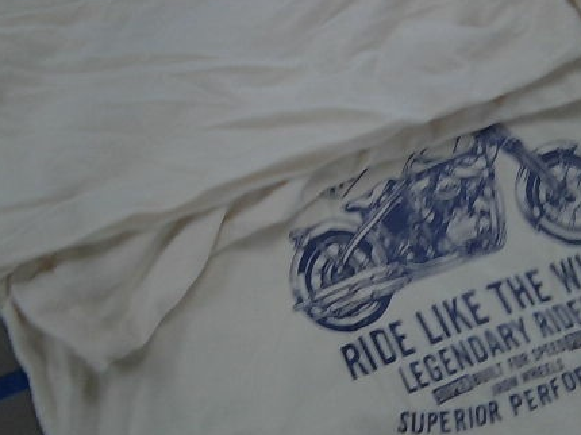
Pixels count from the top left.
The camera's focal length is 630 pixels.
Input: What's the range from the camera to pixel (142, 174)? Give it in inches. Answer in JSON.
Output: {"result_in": 11.9}
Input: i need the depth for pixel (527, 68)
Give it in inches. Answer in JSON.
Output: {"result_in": 13.2}
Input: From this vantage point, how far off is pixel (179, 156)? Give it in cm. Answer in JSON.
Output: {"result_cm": 30.7}
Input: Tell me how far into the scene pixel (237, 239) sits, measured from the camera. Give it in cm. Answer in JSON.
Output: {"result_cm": 30.0}
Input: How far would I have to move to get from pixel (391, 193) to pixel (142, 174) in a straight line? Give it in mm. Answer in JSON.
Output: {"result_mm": 122}
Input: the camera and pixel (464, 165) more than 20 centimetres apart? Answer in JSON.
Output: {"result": true}
